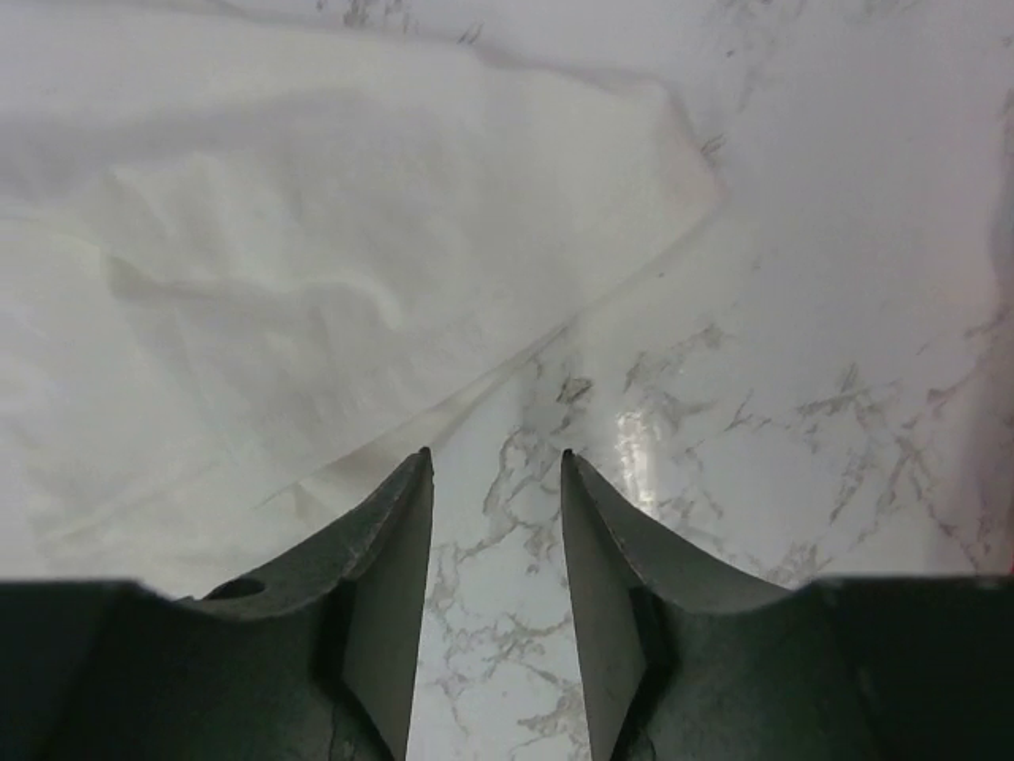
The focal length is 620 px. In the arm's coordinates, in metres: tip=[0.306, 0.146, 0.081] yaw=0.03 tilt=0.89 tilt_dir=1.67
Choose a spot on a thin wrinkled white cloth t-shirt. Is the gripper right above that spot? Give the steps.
Thin wrinkled white cloth t-shirt: at (279, 233)
Where the gripper would land: (515, 445)
Offset right in the picture ≈ -0.083 m
Offset up in the picture ≈ 0.076 m
Picture right, in the arm's axes = (cos(yaw), sin(yaw)) = (cos(0.03), sin(0.03)) = (1.000, 0.030)
Picture up, in the arm's axes = (-sin(yaw), cos(yaw)) = (-0.030, 1.000)
Move = offset right × picture right + offset up × picture up = -0.083 × (1.000, 0.030) + 0.076 × (-0.030, 1.000) = (-0.085, 0.074) m
Target = tip + move = (0.306, 0.146) + (-0.085, 0.074) = (0.221, 0.220) m
Distance to move = √((-0.085)² + 0.074²) = 0.113 m
Lined up (within 0.02 m)? 0.113 ≥ 0.02, so no
